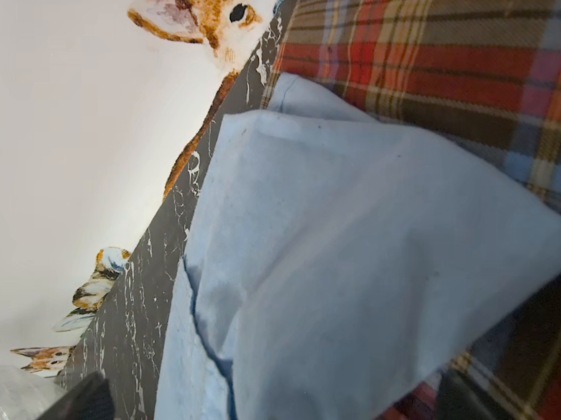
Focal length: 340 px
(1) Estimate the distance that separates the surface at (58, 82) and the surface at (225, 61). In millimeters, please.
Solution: 155 millimeters.
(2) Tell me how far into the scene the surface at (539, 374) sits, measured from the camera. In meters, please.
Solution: 0.101 meters.
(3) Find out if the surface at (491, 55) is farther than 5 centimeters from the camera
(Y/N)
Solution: Y.
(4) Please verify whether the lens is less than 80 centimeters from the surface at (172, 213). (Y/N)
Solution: Y.
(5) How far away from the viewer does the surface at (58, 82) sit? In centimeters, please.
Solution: 30.0 centimeters.
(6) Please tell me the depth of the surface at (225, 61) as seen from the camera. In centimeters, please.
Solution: 33.2 centimeters.
